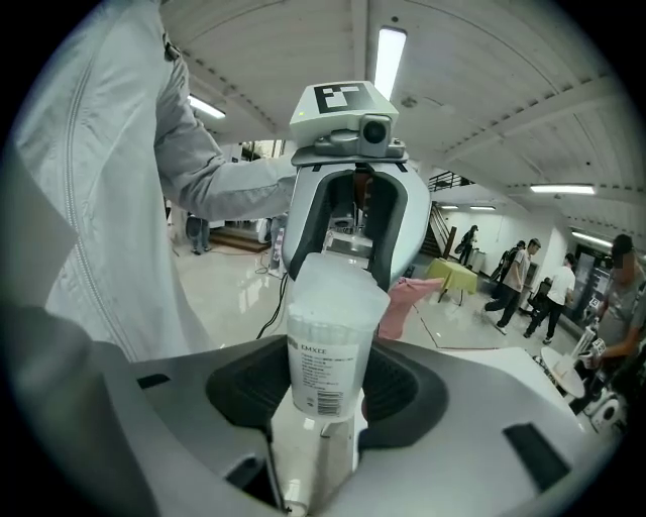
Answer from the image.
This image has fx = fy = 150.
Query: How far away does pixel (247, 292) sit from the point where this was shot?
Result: 2.04 metres, roughly.
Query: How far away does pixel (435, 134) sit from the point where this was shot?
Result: 2.10 metres, roughly.
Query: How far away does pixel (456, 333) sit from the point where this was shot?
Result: 1.71 metres, roughly.
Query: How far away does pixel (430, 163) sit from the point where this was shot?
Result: 2.86 metres, roughly.
